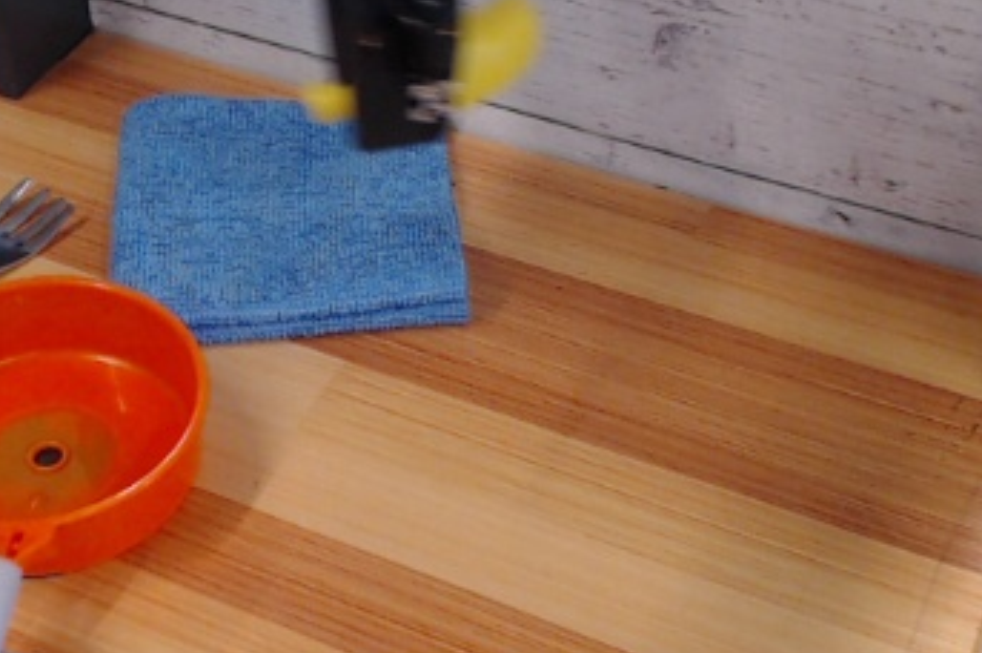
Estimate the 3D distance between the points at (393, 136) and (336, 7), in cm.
4.0
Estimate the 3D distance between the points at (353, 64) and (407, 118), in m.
0.03
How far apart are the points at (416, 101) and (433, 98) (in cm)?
0.4
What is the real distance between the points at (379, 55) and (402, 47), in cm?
1.3
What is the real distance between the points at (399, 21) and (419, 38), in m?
0.02
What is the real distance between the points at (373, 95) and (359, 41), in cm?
1.9
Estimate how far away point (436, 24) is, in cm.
39.7
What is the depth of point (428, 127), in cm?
46.1
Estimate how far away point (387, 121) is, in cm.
45.7
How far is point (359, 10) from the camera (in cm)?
42.2
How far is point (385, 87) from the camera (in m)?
0.45
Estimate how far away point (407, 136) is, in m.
0.46
